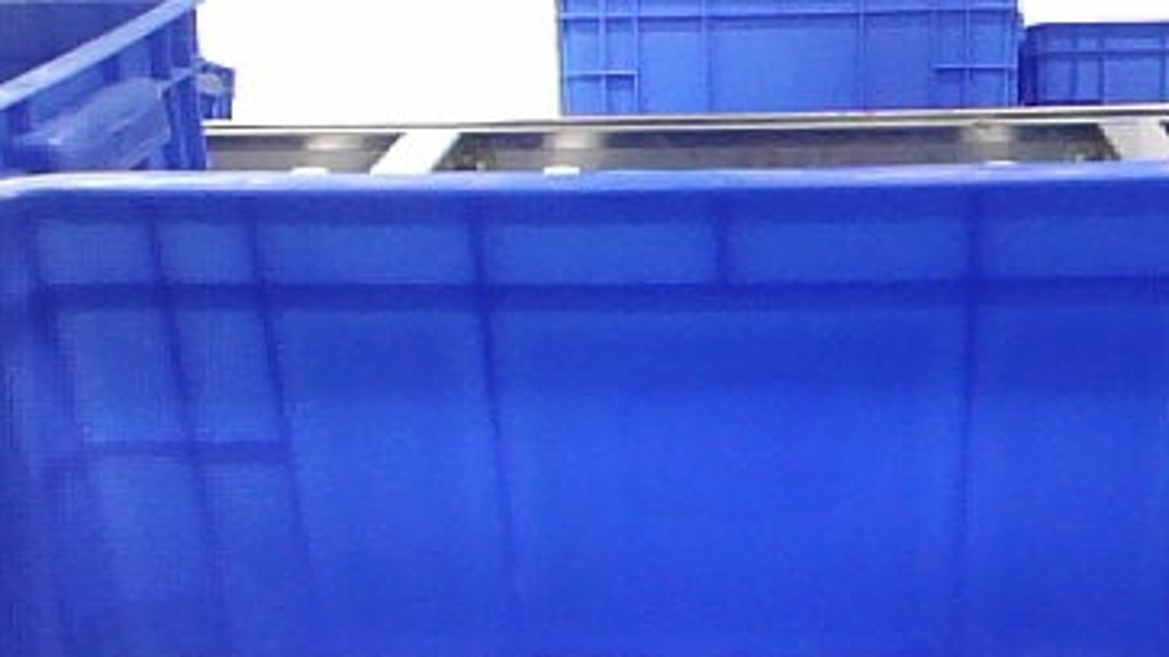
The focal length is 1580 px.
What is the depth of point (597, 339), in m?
0.457
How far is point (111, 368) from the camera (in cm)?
47.2
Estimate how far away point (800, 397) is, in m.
0.461
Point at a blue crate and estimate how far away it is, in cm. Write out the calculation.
Position in the image: (735, 46)
Opposite edges: (563, 50), (1017, 39)
Size in the image = sqrt((1017 - 563)^2 + (50 - 39)^2) = 454 px
True size: about 42.1 cm
Distance = focal length * true size / size in the image = 1580 * 42.1 / 454 = 146.5 cm
